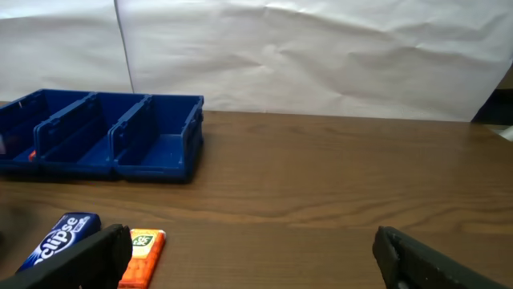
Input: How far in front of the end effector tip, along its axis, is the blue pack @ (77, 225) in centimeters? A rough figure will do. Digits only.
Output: 13
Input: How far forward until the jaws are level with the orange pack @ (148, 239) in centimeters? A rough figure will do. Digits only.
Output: 12
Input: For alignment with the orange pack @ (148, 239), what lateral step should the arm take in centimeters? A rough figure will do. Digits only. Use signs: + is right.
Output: -11
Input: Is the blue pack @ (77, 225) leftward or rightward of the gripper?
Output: left
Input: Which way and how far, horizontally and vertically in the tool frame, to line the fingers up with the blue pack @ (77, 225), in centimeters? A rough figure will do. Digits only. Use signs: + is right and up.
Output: (-19, -13)
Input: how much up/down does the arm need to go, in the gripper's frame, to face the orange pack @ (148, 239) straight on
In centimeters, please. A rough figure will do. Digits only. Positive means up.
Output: -14
